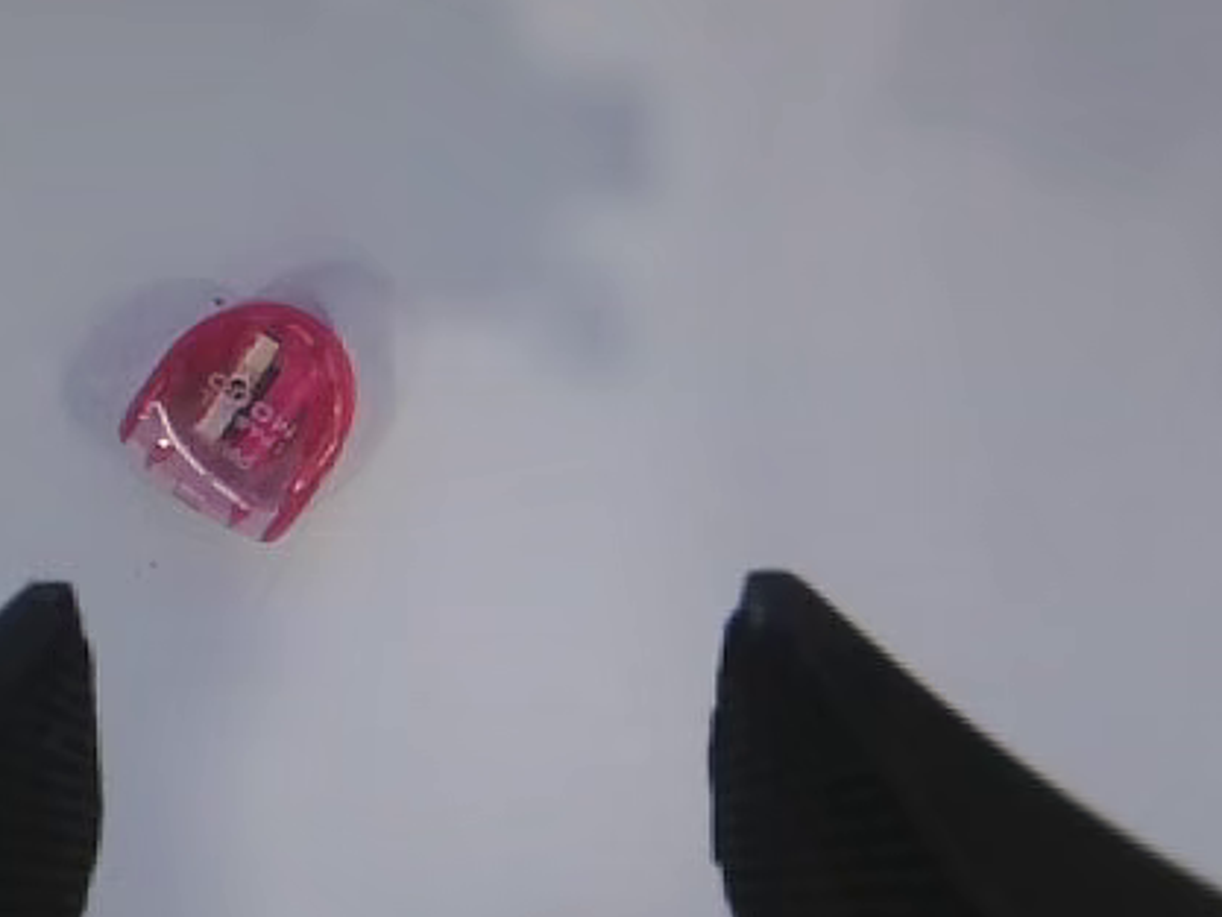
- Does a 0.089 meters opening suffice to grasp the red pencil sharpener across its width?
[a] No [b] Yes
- [b] Yes
